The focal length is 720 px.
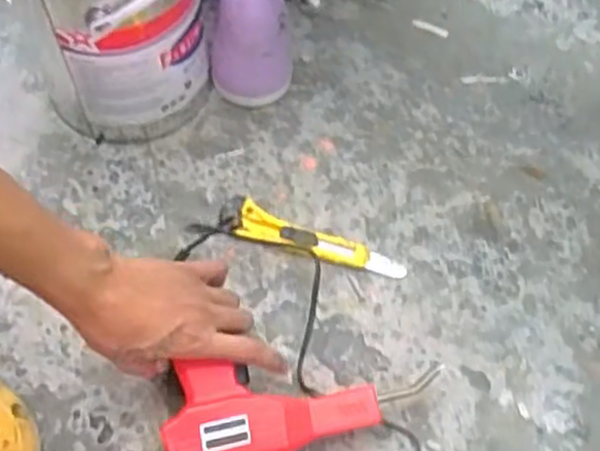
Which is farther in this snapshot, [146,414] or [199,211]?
[199,211]

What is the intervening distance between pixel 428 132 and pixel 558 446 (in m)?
0.330

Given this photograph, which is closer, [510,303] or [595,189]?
[510,303]

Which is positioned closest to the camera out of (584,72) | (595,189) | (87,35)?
(87,35)

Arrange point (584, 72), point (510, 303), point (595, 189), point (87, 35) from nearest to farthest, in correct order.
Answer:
1. point (87, 35)
2. point (510, 303)
3. point (595, 189)
4. point (584, 72)

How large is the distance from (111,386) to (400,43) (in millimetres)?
477

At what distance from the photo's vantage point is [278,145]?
2.416ft

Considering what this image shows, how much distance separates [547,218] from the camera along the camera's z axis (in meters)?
0.706

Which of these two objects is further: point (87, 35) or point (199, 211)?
point (199, 211)

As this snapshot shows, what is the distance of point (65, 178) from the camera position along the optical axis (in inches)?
27.81

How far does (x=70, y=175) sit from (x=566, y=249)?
0.487m

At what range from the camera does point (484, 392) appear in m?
0.623

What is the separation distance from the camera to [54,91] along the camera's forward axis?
0.745 m

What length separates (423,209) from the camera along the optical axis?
0.709 metres

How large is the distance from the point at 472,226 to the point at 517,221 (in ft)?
0.153

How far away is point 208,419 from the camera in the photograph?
56.2cm

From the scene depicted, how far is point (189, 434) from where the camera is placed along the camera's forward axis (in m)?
0.556

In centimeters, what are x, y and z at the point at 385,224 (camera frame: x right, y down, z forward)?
(8.4, -0.2, 69.9)

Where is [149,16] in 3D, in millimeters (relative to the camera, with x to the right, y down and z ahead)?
(-123, -172, 590)

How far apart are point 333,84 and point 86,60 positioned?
0.868ft

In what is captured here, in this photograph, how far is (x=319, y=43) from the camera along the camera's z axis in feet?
2.640

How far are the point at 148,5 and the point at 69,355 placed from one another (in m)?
0.297

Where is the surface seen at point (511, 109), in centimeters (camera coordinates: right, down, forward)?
(23.4, -12.9, 77.6)
